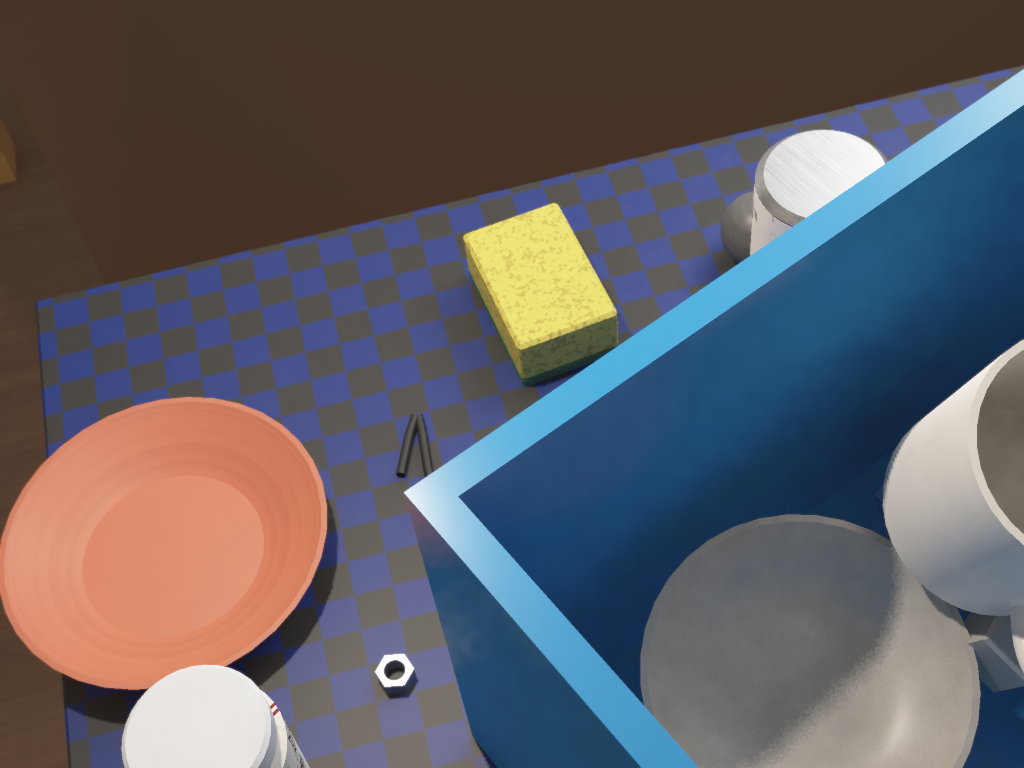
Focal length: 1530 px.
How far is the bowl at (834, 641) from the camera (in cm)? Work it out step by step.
Actual size ≈ 13.1 cm
Edge pixels: (643, 641), (969, 641)
Size in the image = 969 - 643 = 326 px
Distance = focal length × actual size / size in the image = 1530 × 13.1 / 326 = 61.5 cm
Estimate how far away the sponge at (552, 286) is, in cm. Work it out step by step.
Actual size ≈ 6.1 cm
Edge pixels: (490, 317), (592, 267)
Size in the image = √((592 - 490)² + (317 - 267)²) = 114 px
Distance = focal length × actual size / size in the image = 1530 × 6.1 / 114 = 81.9 cm
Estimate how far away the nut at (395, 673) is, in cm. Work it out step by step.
Actual size ≈ 2.0 cm
Edge pixels: (384, 656), (406, 690)
Size in the image = √((406 - 384)² + (690 - 656)²) = 40 px
Distance = focal length × actual size / size in the image = 1530 × 2.0 / 40 = 76.5 cm
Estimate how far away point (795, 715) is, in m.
0.630
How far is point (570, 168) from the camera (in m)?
1.206
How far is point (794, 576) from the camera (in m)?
0.648
